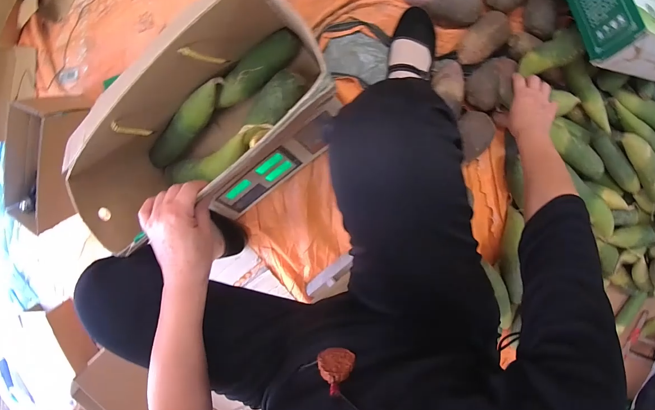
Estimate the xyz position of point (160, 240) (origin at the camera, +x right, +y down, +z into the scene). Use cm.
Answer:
(-18.2, 4.1, 34.3)

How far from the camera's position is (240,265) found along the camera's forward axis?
788mm

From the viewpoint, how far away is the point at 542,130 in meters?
0.415

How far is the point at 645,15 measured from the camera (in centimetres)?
28.1

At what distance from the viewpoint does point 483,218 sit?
0.698m

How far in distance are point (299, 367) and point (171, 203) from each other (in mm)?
229

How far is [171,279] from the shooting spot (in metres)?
0.341

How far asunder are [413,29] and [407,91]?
41.0 centimetres

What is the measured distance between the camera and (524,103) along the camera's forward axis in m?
0.475

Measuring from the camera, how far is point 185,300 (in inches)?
13.28

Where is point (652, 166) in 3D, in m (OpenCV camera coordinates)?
(0.664, -0.062, 0.467)

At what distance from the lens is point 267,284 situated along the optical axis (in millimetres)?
785

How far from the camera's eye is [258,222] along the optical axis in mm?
744

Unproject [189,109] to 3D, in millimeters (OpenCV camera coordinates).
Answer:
(-225, -148, 508)

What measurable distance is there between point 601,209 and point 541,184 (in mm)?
351
